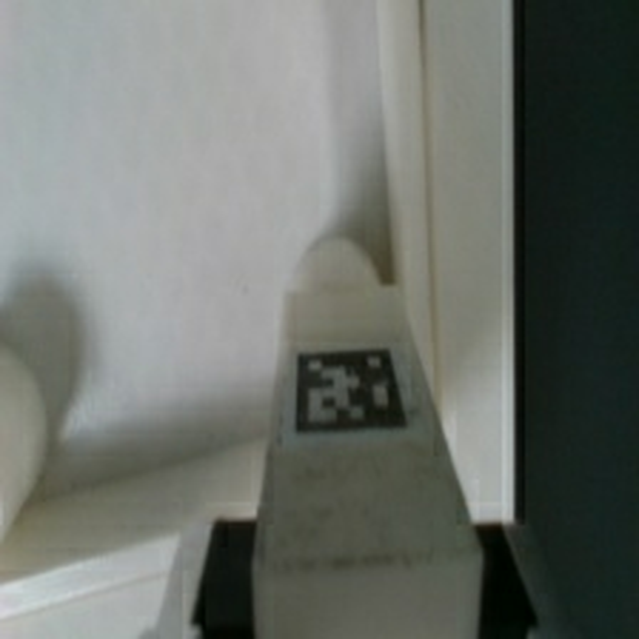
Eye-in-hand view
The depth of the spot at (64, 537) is 14.5 cm.
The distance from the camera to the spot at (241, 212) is 14.1 cm.
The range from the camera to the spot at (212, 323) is 14.7 cm.
